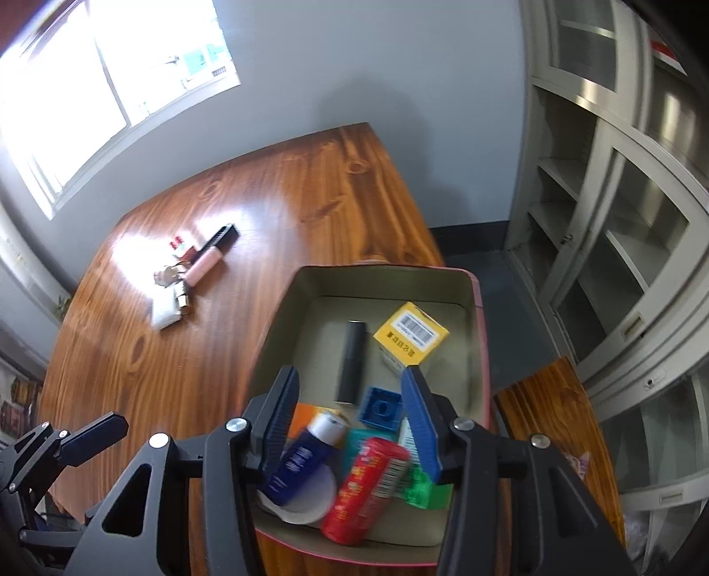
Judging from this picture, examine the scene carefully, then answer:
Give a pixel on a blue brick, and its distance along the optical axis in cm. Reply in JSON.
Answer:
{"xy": [381, 408], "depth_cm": 21.2}

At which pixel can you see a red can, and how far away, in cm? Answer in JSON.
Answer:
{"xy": [370, 483], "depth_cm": 15.6}

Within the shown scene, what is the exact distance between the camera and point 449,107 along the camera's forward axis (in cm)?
67.8

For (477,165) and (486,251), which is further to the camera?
(486,251)

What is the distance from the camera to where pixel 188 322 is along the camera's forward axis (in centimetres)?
33.8

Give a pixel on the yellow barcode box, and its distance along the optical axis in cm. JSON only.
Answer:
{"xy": [410, 339], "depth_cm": 20.7}

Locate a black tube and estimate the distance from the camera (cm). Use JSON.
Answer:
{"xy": [352, 361], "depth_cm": 24.4}

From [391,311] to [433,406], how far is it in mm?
201

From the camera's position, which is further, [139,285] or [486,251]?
[486,251]

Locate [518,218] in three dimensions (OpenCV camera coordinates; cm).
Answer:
(77.5, -39.0, 103.3)

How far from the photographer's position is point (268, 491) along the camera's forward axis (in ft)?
0.539

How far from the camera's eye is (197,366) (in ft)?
0.964

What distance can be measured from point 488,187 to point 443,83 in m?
0.481

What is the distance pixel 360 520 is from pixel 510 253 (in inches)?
53.90

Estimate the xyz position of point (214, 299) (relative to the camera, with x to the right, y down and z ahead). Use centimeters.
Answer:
(-19.1, -0.5, 35.4)

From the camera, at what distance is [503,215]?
1.063 m

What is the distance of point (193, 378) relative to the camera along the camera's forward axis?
0.935 ft

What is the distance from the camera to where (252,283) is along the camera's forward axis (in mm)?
355

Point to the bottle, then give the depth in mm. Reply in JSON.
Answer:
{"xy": [301, 461], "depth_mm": 169}

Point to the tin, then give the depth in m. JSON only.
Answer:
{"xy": [481, 319], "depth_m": 0.201}

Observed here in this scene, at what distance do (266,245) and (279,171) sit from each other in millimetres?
263

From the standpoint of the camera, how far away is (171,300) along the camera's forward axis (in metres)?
0.348

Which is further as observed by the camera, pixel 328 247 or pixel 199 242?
pixel 199 242
